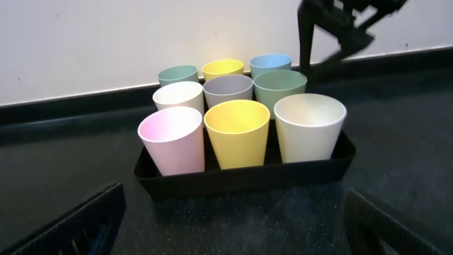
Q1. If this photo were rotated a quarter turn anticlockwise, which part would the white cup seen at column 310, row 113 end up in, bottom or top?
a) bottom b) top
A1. b

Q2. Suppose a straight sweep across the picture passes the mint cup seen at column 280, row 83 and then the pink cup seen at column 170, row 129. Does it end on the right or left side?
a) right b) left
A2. b

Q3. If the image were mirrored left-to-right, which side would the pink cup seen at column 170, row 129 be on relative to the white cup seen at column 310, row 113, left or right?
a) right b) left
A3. a

